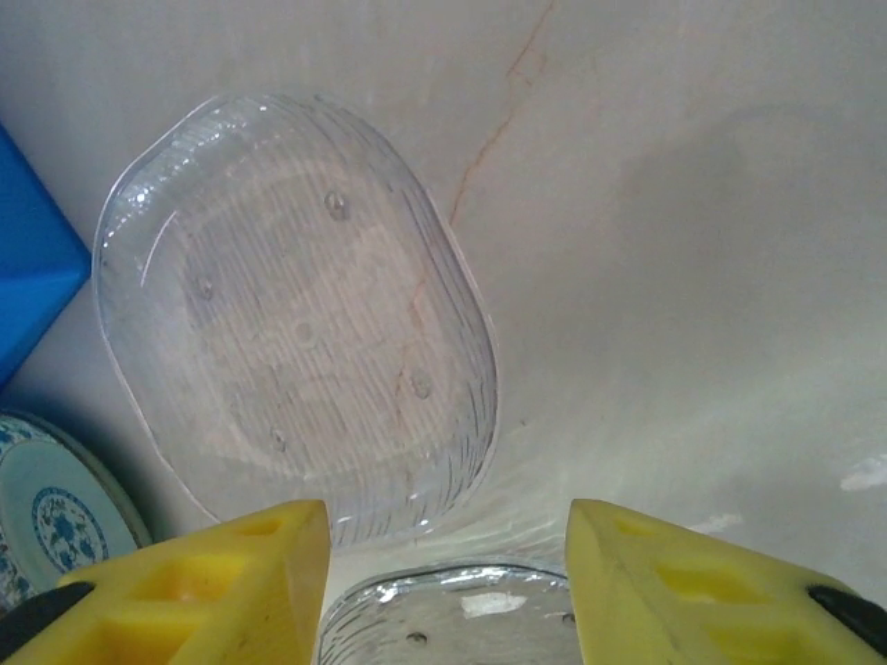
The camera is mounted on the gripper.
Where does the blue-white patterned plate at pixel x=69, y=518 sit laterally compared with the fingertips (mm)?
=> 186 to the left
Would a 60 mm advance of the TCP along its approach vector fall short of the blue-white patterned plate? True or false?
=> True.
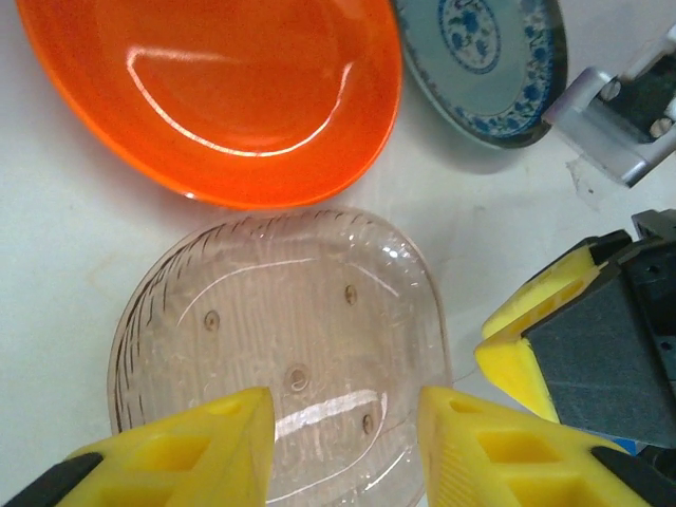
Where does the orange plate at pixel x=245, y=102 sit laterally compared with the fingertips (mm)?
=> 41 to the left
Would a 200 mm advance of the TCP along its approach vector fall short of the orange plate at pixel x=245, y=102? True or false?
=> False.
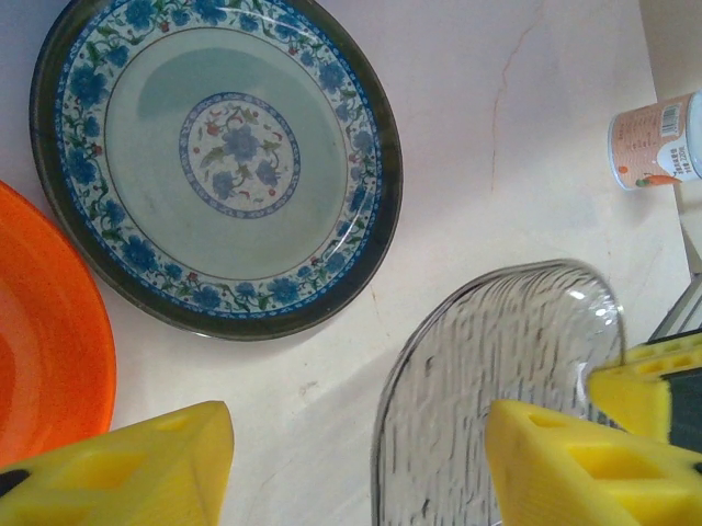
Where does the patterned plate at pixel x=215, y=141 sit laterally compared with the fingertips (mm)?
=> 58 to the left
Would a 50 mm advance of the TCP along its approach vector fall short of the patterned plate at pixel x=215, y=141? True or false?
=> True.
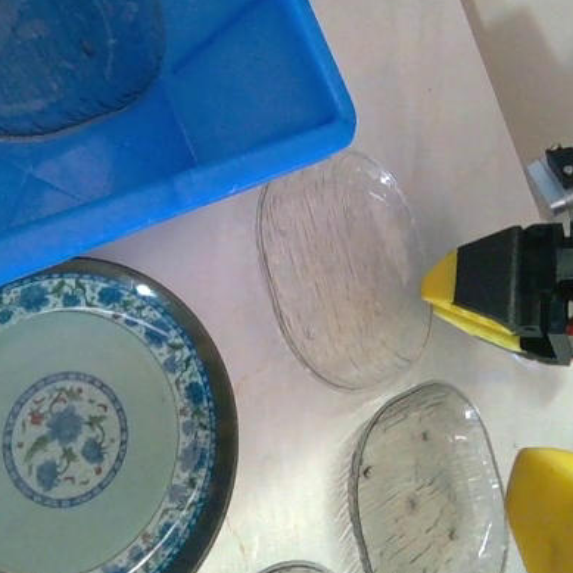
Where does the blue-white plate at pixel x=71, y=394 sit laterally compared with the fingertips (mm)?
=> 66 to the left
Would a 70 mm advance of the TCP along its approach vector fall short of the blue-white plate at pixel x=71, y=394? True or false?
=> True.
